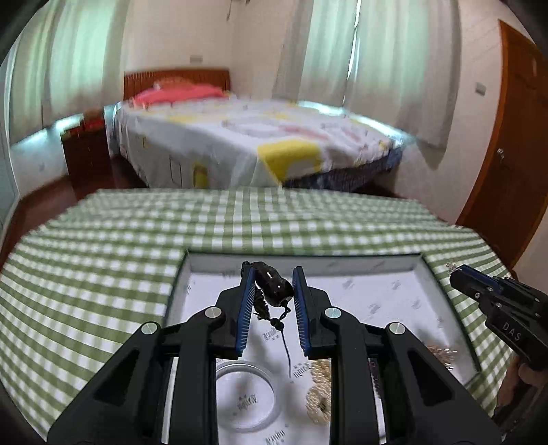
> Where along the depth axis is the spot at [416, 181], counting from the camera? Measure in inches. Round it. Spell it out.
fifty-five inches
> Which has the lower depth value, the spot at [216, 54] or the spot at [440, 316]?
the spot at [440, 316]
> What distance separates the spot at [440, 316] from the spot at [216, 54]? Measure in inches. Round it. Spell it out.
one hundred nineteen inches
